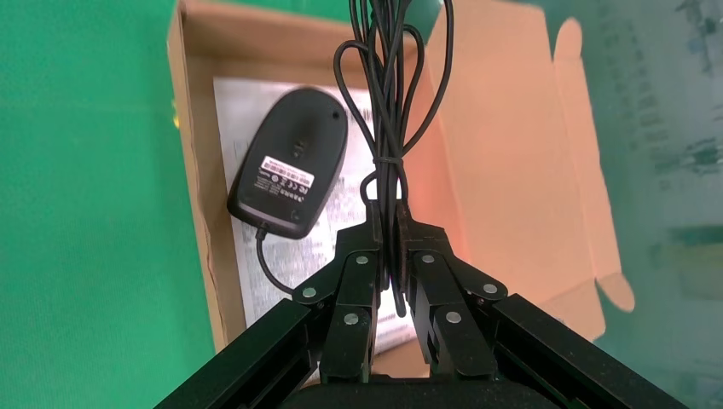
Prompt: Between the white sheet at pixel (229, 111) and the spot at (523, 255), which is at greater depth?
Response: the spot at (523, 255)

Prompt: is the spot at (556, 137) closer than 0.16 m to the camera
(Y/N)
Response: N

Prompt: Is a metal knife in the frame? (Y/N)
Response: N

